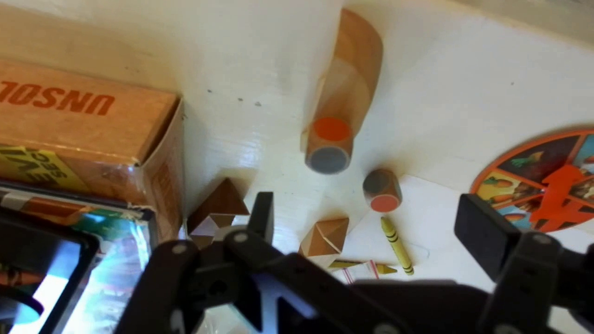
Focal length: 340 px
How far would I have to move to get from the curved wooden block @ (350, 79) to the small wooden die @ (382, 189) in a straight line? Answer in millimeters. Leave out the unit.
82
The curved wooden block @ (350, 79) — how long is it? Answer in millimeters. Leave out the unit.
67
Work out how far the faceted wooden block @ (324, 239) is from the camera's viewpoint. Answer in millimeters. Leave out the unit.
241
